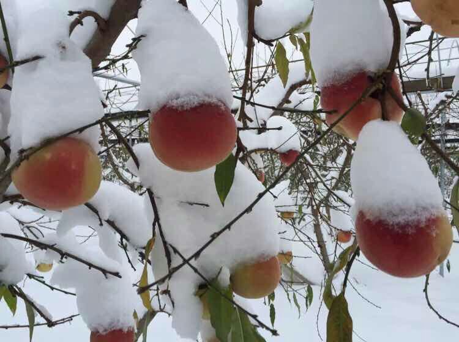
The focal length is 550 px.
The distance from the camera to the ripe peach with red blush at x=404, y=244 is 0.467 meters.
The estimated length of the ripe peach with red blush at x=404, y=244 is 0.078 meters.
